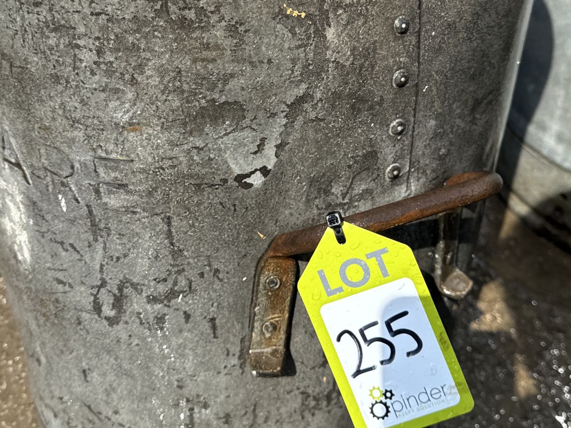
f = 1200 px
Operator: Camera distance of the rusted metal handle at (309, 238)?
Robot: 840 mm or so.
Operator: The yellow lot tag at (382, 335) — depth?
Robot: Maybe 876 mm.
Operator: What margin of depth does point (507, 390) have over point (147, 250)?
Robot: 386 mm.
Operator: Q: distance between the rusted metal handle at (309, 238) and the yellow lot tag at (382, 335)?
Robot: Roughly 99 mm in a straight line.
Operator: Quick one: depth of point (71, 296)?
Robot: Point (71, 296) sits about 908 mm away.
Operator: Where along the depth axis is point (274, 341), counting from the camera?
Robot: 888 mm.
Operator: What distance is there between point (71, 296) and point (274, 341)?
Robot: Best guess: 157 mm.
